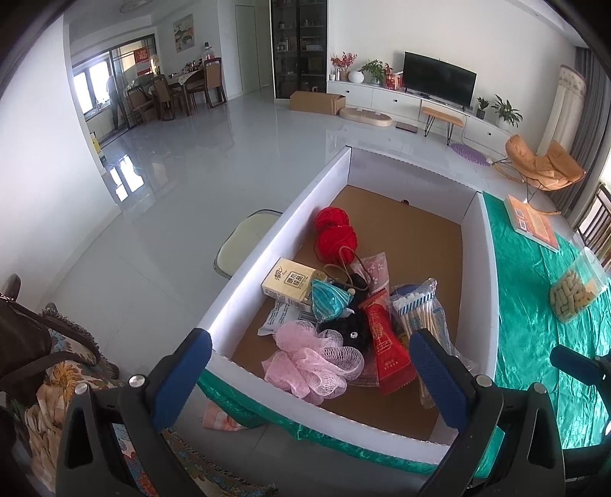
If the red packet at (388, 344) is handed over to where the yellow tissue pack sits, which way does it travel in the image, right or left?
=> left
Counting the yellow tissue pack and the red packet at (388, 344), how many lie further left in the image than the red packet at (388, 344): none or one?
=> one
